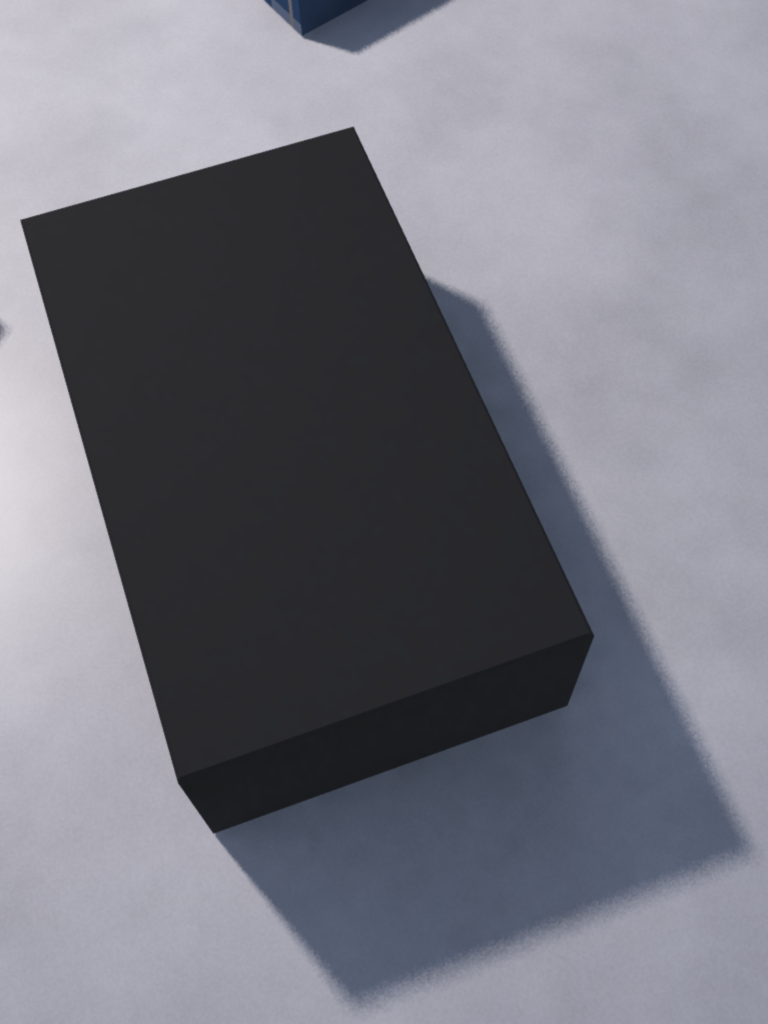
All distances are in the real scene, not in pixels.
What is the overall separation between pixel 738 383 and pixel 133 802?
0.198 meters

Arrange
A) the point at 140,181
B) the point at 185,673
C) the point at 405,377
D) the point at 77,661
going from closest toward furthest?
the point at 185,673 → the point at 405,377 → the point at 77,661 → the point at 140,181

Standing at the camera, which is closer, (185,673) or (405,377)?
(185,673)

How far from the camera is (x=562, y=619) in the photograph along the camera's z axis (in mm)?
248

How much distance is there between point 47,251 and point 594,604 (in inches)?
6.50

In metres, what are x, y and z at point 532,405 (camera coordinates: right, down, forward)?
(0.042, -0.030, 0.330)

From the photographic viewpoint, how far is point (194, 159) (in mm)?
375

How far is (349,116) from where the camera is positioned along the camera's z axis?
38.2cm

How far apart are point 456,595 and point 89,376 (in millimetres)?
102

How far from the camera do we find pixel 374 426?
0.271m

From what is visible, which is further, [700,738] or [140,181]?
[140,181]

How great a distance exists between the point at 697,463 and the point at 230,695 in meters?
0.150

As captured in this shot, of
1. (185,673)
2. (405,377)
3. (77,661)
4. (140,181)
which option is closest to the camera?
(185,673)

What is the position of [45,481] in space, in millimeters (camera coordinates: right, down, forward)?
(-93, -8, 322)

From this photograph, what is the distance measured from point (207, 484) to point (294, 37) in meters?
0.205

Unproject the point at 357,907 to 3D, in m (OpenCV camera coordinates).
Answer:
(-0.006, 0.091, 0.270)

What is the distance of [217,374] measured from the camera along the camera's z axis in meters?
0.278

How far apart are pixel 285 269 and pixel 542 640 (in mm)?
114

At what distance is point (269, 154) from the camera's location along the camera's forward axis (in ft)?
1.015

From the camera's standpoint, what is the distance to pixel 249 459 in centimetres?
26.7

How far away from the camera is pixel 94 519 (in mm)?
317

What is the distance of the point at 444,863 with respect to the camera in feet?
0.898
